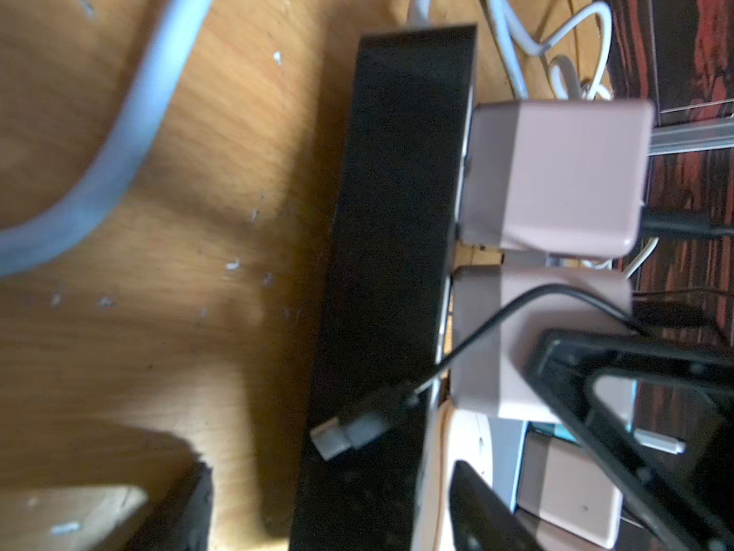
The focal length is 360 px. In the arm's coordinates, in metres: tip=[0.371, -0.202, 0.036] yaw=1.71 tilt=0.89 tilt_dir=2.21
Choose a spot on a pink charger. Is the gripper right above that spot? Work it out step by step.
Pink charger: pixel (556, 163)
Going straight down, the gripper lands at: (323, 478)
Error right in the image: about 0.040 m
Error up in the image: about 0.075 m
Image right, in the arm's axes = (cos(yaw), sin(yaw)) = (cos(1.71), sin(1.71)) = (-0.139, 0.990)
Image up, in the arm's axes = (-sin(yaw), cos(yaw)) = (-0.990, -0.139)
Move = error right * image right + error up * image up = 0.040 * (-0.139, 0.990) + 0.075 * (-0.990, -0.139) = (-0.080, 0.029) m
New position = tip + move = (0.371, -0.202) + (-0.080, 0.029) = (0.291, -0.173) m
Length of the move = sqrt((-0.080)^2 + 0.029^2) = 0.085 m
Lined up (within 0.02 m)? 0.085 >= 0.02, so no
